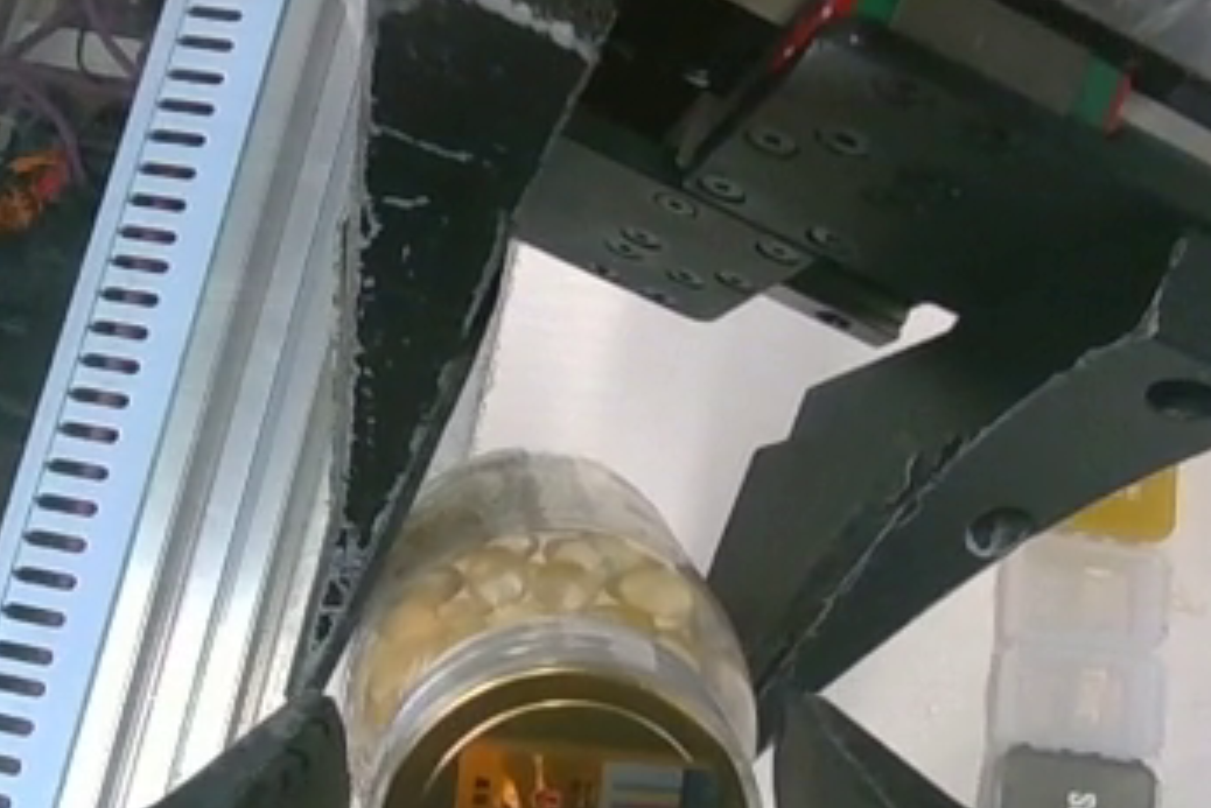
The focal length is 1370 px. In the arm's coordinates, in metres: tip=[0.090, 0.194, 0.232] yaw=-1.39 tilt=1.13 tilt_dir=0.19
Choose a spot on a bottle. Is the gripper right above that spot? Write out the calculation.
Bottle: pixel (551, 711)
Going straight down, the gripper lands at: (562, 727)
Gap right in the image ≈ 0.000 m
Gap up in the image ≈ -0.001 m
Image right, in the arm's axes = (cos(yaw), sin(yaw)) = (cos(-1.39), sin(-1.39)) = (0.180, -0.984)
Image up, in the arm's axes = (-sin(yaw), cos(yaw)) = (0.984, 0.180)
Move = gap right * image right + gap up * image up = 0.000 * (0.180, -0.984) + (-0.001) * (0.984, 0.180) = (-0.001, 0.000) m
Goal = tip + move = (0.090, 0.194) + (-0.001, 0.000) = (0.089, 0.194) m
Length of the move = sqrt((-0.001)^2 + 0.000^2) = 0.001 m
Lined up (within 0.02 m)? 0.001 < 0.02, so yes
